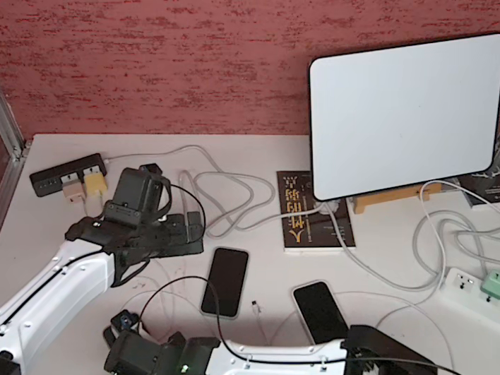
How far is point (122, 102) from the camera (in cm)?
117.9
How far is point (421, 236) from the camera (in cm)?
106.8
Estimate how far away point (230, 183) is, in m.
1.161
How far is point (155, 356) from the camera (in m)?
0.668
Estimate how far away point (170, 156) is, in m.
1.212
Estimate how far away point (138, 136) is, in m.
1.248
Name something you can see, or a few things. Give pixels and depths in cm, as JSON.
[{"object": "white tablet panel", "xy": [407, 115], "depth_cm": 102.8}, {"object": "wooden tablet stand", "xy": [359, 204], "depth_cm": 108.7}, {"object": "black power strip", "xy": [48, 181], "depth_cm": 111.5}]
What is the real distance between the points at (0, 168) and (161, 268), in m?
0.496
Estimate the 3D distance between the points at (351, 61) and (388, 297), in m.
0.454
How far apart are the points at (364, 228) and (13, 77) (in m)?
0.832
